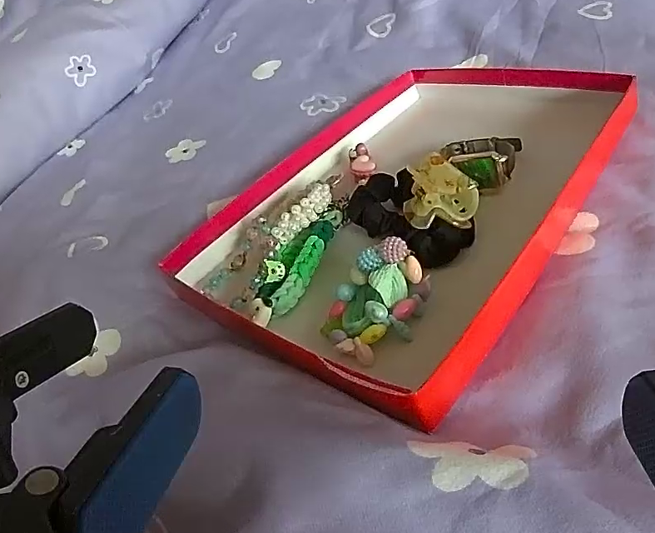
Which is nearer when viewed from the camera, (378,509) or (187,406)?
(187,406)

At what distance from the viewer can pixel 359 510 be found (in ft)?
0.476

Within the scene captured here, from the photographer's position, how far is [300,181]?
38.2cm

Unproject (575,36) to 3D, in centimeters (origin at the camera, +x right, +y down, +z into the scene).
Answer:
(22.2, -21.0, 39.3)

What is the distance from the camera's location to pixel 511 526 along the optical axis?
0.417ft

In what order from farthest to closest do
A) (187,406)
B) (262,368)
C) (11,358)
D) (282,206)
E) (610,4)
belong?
1. (610,4)
2. (282,206)
3. (262,368)
4. (11,358)
5. (187,406)

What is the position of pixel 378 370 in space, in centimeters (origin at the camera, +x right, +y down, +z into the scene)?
(2.2, 4.7, 22.6)

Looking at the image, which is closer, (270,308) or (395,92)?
(270,308)

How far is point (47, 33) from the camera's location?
59.3 centimetres

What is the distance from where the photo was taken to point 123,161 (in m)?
0.520

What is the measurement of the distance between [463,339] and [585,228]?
0.366 feet

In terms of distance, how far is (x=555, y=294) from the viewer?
21.6 centimetres

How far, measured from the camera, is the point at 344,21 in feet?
1.870

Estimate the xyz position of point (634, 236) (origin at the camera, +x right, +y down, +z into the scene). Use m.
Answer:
(0.155, -0.013, 0.227)

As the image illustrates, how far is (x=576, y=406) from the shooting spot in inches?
6.72

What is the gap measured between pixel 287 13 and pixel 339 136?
323 mm

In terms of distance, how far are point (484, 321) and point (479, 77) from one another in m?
0.279

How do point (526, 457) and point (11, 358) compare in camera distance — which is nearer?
point (11, 358)

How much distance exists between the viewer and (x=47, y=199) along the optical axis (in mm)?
514

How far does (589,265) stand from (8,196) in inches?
25.12

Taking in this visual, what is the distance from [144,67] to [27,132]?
0.210 metres

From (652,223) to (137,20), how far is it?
706 millimetres

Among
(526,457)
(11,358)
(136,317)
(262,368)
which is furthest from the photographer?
(136,317)
